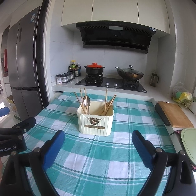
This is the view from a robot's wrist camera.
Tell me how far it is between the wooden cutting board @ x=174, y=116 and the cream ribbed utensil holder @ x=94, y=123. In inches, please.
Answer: It comes to 20.6 inches.
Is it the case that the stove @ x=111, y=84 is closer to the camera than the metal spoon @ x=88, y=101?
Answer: nope
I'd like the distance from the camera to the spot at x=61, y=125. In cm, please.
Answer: Roughly 48.1 centimeters.
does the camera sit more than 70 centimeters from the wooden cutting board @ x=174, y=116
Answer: nope
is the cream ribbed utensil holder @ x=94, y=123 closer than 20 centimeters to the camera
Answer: nope
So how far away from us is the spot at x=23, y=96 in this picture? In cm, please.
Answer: Roughly 102.3 centimeters.
